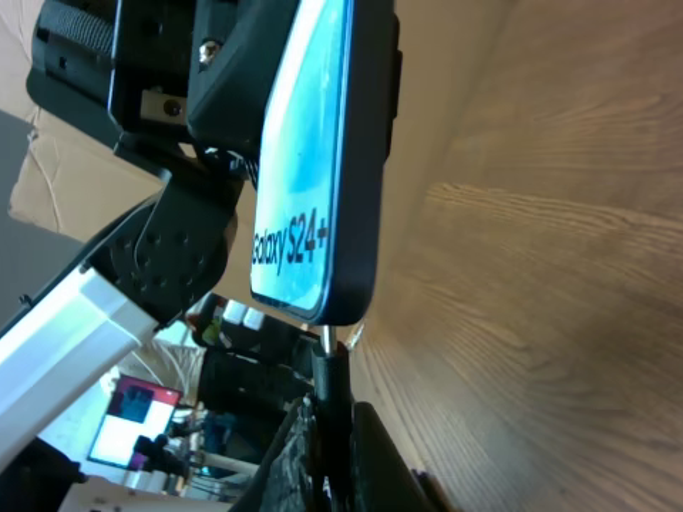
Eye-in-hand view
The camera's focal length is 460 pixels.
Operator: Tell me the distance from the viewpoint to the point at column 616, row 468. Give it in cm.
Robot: Roughly 34.8 centimetres.
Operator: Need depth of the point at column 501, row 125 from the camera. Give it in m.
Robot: Roughly 0.732 metres from the viewpoint.
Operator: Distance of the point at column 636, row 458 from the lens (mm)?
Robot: Close to 337 millimetres.
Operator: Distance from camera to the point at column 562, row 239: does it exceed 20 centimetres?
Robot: Yes.
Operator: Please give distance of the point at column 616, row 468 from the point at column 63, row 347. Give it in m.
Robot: Roughly 0.398 metres.
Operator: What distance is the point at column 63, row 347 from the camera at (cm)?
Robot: It's 27.1 centimetres away.
